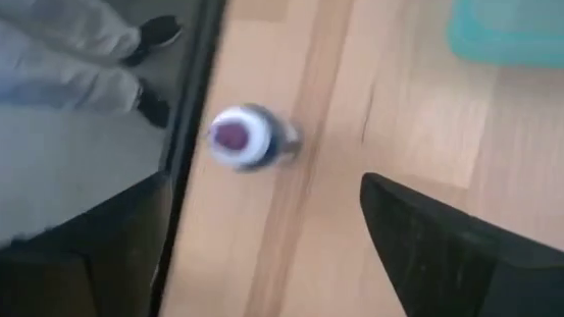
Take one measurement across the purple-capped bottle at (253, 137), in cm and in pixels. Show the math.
Actual size: about 3.2 cm
Edges: (244, 105), (262, 167)
Size in the image = sqrt((262 - 244)^2 + (167 - 105)^2) = 65 px
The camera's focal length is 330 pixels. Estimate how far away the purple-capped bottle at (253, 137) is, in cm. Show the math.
Distance from the camera = focal length * actual size / size in the image = 330 * 3.2 / 65 = 16.2 cm
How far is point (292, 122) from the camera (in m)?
0.241
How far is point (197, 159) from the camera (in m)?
0.267
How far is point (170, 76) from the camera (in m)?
1.009
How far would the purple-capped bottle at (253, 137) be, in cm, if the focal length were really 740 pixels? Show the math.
Distance from the camera = focal length * actual size / size in the image = 740 * 3.2 / 65 = 36.4 cm
